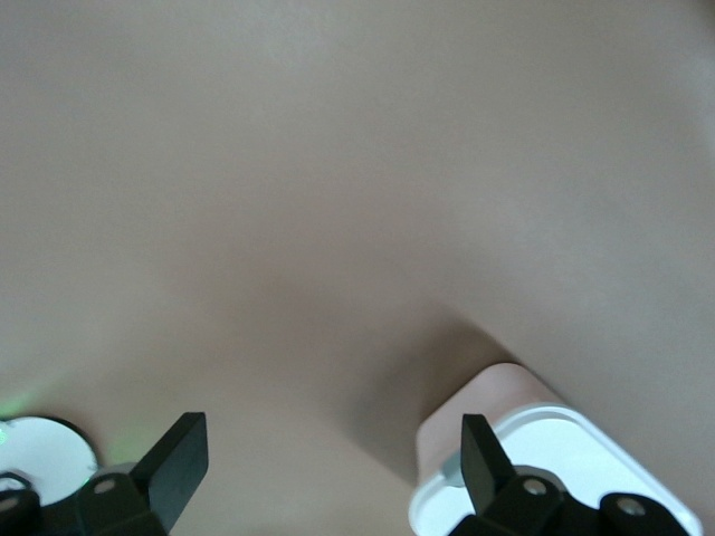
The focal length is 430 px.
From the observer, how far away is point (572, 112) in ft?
1.636

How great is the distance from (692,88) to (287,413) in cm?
65.4

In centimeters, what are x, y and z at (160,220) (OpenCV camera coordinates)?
(-24.7, -6.4, 53.0)

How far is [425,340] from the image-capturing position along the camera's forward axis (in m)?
0.593

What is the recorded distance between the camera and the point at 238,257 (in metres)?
0.549

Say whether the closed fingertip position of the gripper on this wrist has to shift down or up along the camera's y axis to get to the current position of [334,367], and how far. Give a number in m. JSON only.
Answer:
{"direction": "down", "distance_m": 0.070}

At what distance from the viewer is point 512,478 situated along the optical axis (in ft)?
0.364

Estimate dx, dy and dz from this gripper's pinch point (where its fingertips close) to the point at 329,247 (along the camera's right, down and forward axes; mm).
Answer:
(-30, -94, 382)

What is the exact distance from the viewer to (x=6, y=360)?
58.9 cm

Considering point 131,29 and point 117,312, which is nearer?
point 131,29

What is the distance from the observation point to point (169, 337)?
1.915 feet

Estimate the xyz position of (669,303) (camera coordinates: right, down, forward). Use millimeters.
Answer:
(418, 41, 581)

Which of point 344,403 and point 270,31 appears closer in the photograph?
point 270,31

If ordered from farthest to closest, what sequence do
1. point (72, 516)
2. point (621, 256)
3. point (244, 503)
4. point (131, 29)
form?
point (244, 503) > point (621, 256) > point (131, 29) > point (72, 516)

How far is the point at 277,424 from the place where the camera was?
2.079 feet

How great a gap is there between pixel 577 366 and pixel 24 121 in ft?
2.512

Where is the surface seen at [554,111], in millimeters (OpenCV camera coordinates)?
(224, -187, 498)

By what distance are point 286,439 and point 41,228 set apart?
430mm

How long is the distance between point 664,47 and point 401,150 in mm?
310

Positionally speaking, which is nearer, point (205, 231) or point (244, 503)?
point (205, 231)

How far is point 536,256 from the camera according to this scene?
556mm

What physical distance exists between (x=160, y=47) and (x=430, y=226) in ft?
1.200

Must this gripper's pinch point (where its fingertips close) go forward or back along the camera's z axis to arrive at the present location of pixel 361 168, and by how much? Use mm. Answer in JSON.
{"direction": "forward", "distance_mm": 351}

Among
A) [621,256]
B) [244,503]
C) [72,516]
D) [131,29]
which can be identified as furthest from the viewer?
[244,503]

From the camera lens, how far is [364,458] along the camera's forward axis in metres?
0.657

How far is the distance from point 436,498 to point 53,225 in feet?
1.844

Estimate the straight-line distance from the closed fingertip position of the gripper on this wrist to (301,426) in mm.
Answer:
505
